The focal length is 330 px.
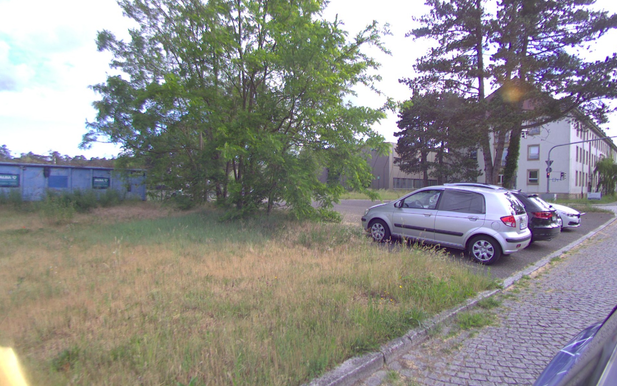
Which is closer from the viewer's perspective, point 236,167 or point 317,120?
point 317,120

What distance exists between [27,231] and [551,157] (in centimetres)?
4668

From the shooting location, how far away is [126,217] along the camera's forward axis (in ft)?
32.4

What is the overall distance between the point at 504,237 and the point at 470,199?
96 cm

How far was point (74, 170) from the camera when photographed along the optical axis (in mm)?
13596

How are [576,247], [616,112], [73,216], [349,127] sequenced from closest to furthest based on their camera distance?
[349,127] < [576,247] < [73,216] < [616,112]

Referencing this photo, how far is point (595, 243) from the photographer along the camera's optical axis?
9.55 m

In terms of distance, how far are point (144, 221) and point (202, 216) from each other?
1.49 meters

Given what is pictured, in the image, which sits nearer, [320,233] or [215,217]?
[320,233]

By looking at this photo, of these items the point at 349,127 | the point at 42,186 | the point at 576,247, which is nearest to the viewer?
the point at 349,127

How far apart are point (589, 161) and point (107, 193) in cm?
6704

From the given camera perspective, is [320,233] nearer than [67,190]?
Yes

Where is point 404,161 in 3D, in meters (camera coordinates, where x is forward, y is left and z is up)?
(56.42, -16.51, 5.25)

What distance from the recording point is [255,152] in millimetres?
7569

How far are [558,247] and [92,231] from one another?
1176cm

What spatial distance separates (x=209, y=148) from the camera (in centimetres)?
1013

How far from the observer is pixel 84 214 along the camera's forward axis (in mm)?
11010

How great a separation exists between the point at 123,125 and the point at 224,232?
204 inches

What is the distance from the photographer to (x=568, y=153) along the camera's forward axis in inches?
1754

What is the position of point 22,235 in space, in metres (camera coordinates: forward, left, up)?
(7.41, 6.46, -0.93)

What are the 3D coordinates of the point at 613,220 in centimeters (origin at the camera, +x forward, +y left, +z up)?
(1655, -1527, -129)

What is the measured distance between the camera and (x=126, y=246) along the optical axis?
651 centimetres

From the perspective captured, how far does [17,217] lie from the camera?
10409 millimetres
